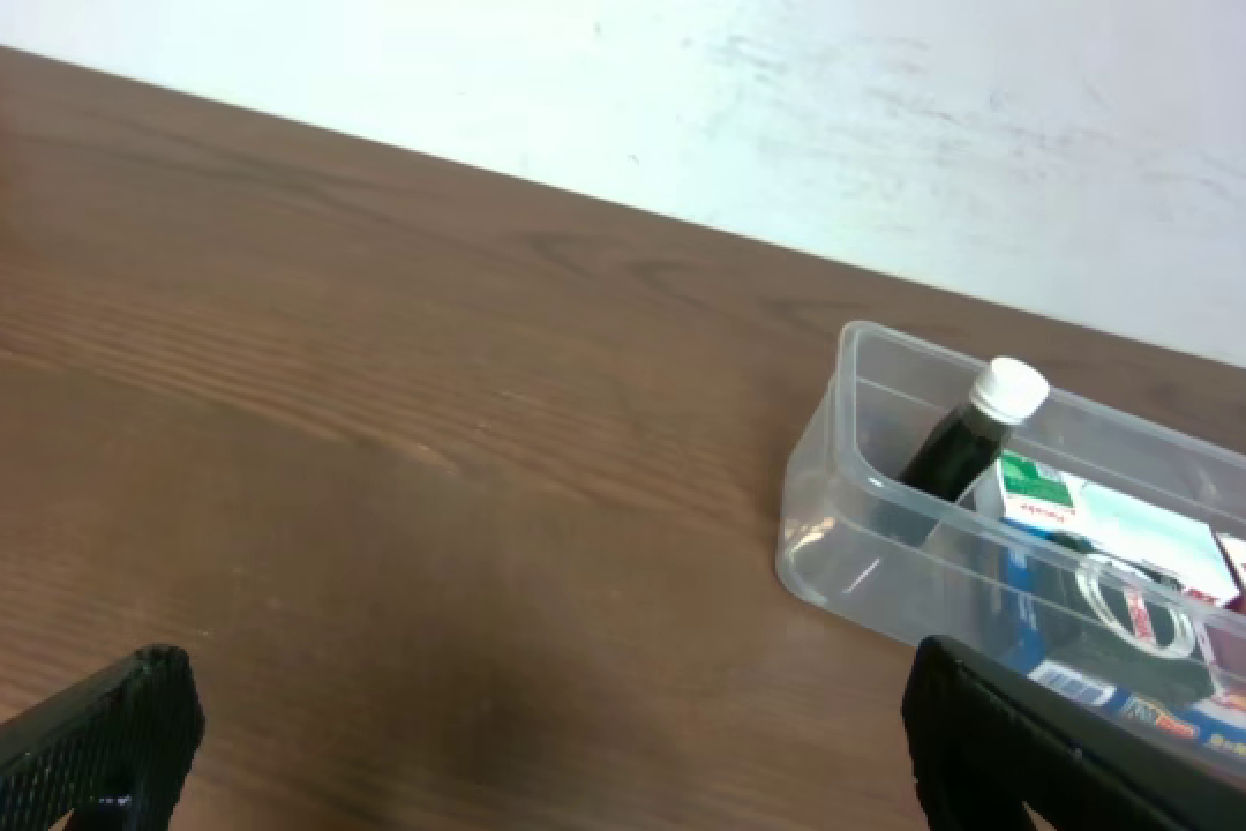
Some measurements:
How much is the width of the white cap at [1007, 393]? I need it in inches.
~1.1 inches
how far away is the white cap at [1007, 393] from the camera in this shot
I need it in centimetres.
~36.0 centimetres
